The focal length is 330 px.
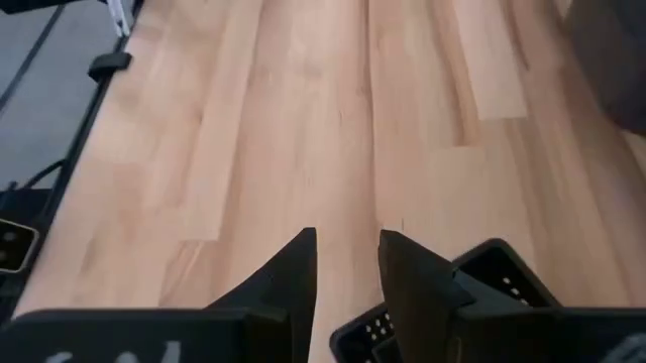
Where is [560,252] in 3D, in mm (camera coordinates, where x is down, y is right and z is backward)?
(49, 169, -228)

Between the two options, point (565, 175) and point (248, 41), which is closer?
point (565, 175)

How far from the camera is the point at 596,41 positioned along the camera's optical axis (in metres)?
0.25

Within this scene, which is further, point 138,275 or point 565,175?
point 138,275

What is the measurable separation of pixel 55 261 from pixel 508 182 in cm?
41.6

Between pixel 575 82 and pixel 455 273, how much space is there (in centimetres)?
30.4

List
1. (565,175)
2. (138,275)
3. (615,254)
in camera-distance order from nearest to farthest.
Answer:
(615,254) < (565,175) < (138,275)

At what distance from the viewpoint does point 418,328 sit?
2.97 inches

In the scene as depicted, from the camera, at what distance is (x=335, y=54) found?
35.7 centimetres

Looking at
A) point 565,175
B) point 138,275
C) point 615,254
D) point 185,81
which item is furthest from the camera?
point 185,81

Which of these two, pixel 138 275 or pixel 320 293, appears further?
pixel 138 275

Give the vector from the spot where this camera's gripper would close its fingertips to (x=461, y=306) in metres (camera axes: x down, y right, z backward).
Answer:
(0.004, 0.015, 0.050)

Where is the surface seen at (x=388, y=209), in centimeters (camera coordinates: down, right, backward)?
(2.1, 5.5, -26.8)

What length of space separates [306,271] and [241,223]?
0.739 ft

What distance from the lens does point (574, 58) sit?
0.29 m

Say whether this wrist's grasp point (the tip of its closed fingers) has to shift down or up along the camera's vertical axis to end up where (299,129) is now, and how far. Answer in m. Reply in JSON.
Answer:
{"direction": "up", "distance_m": 0.072}

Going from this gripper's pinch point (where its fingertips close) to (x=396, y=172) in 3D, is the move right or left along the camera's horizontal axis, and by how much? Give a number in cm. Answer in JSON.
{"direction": "right", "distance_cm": 5.4}

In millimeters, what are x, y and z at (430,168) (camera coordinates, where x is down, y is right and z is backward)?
(-13, 93, -276)

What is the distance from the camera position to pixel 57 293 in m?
0.30

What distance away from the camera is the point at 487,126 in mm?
282

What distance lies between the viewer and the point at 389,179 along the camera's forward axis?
11.00 inches

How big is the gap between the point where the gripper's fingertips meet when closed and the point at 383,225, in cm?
16.0

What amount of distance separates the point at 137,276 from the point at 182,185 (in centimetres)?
9.2

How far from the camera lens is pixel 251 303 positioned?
2.34 inches

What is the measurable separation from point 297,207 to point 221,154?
0.10m

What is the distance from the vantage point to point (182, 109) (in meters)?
0.37

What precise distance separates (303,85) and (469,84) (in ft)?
0.54
